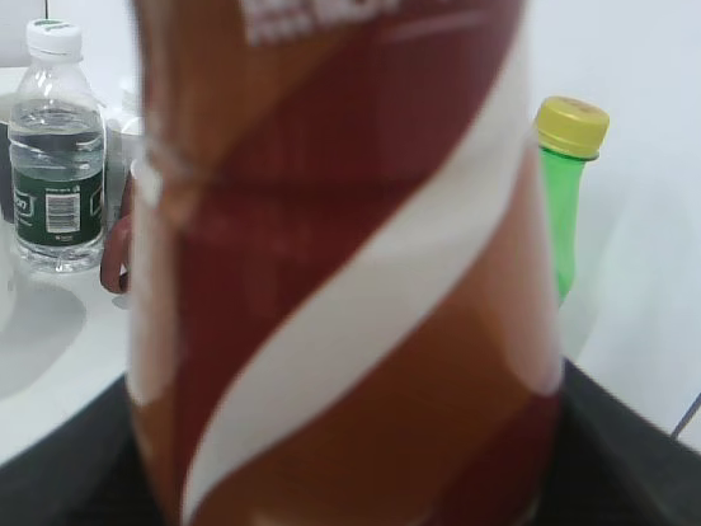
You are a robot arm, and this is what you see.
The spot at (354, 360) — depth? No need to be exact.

Estimated at 66 mm.

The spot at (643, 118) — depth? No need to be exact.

Estimated at 381 mm.

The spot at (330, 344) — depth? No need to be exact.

Estimated at 66 mm.

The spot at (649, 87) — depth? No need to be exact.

Estimated at 375 mm.

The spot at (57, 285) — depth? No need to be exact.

Estimated at 405 mm.

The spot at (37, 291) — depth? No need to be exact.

Estimated at 396 mm.

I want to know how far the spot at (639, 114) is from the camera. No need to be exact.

Roughly 382 mm.

